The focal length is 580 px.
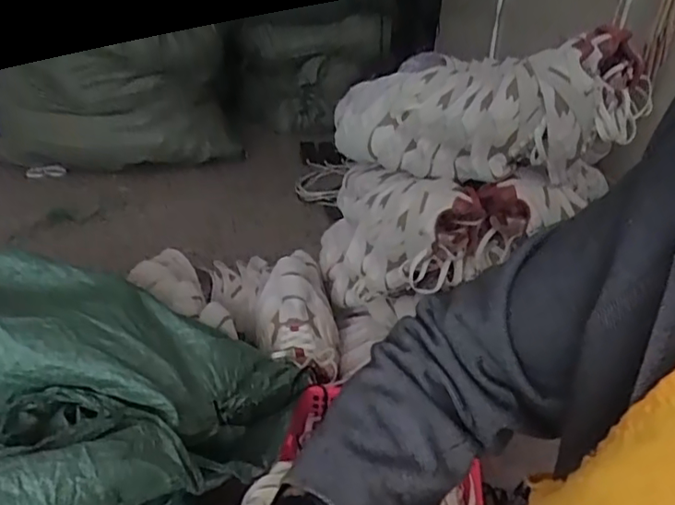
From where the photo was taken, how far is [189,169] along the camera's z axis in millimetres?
1119

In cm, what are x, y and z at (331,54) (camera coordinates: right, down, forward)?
(-0.9, -28.6, 83.7)

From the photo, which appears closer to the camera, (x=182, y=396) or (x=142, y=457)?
(x=142, y=457)

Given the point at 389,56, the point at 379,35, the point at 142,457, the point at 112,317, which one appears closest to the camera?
the point at 142,457

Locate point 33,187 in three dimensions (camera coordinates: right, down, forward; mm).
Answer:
(-640, -137, 1222)

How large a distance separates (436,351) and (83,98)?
79.8 centimetres

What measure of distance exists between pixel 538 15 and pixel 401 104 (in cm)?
54.6

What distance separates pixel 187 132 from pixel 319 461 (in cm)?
78.2

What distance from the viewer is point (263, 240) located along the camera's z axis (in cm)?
126.4

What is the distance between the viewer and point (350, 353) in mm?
984

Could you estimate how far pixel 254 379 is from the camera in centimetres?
83.5

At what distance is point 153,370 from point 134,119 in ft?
1.432

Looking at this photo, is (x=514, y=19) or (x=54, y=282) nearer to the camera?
(x=54, y=282)

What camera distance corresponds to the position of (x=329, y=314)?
0.968 m

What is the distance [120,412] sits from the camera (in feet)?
2.326

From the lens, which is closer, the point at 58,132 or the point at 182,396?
the point at 182,396

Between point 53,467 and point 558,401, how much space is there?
0.514m

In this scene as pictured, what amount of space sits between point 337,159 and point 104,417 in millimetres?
762

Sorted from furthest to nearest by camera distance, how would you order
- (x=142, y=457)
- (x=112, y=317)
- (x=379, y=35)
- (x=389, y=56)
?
(x=389, y=56)
(x=379, y=35)
(x=112, y=317)
(x=142, y=457)

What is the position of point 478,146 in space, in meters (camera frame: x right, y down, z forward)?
(0.173, -0.131, 0.714)

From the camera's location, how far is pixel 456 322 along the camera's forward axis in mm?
356

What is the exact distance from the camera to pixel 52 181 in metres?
1.188

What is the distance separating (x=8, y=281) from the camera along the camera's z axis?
766mm
